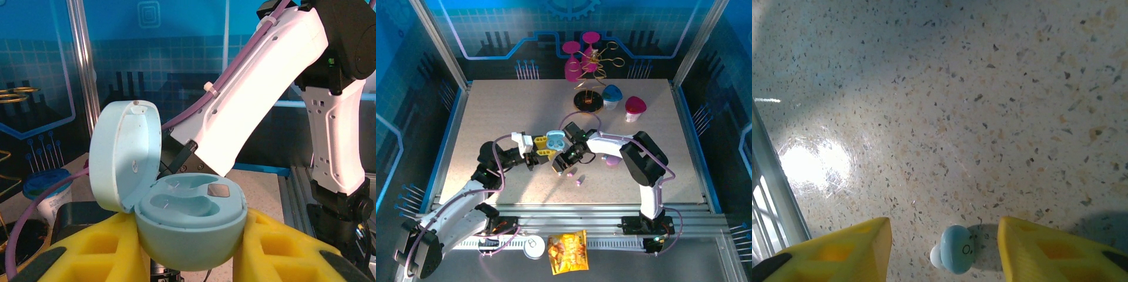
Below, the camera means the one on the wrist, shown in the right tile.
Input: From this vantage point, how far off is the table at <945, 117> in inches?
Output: 4.5
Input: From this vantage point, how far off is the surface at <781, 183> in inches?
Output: 8.8
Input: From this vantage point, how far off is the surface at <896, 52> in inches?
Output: 5.0
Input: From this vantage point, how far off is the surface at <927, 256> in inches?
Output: 5.0
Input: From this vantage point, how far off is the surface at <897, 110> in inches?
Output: 5.2
